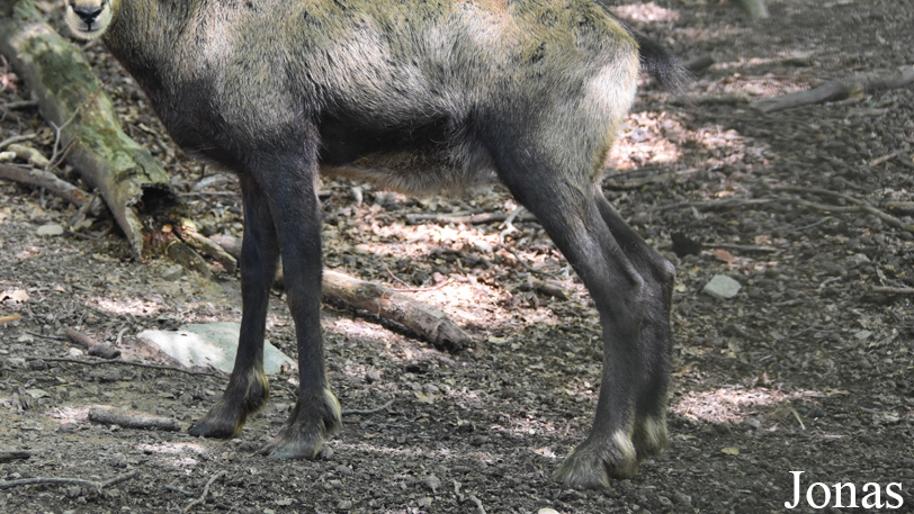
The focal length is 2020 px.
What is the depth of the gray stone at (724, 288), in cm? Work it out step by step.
Edges: (703, 286), (741, 286)
Actual span ≈ 22.3 cm
Span in pixels = 741 - 703 = 38 px
Distance from the camera = focal length · actual span / span in pixels = 2020 · 22.3 / 38 = 1185.4 cm
